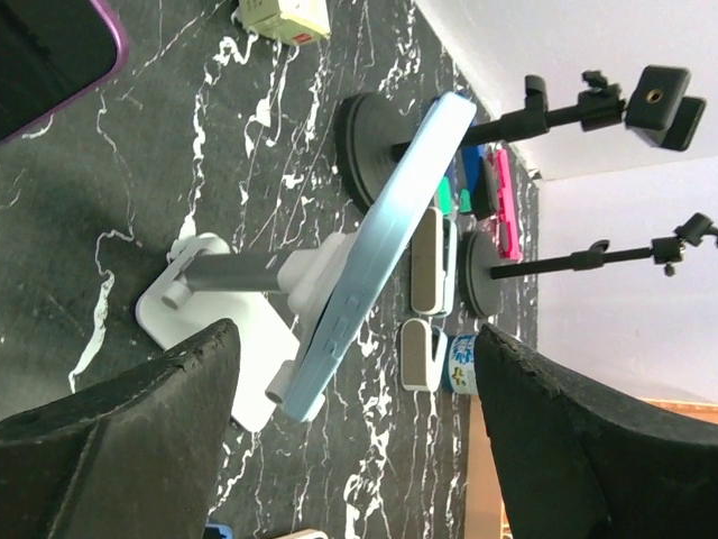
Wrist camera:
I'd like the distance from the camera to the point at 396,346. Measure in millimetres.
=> 444 mm or so.
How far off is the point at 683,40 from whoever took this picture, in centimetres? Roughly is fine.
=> 59 cm, roughly.
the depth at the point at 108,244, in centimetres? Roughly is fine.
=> I'd estimate 23 cm.
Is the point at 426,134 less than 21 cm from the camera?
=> Yes
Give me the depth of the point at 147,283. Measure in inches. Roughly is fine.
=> 10 in or so.
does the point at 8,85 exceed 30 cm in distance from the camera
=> No
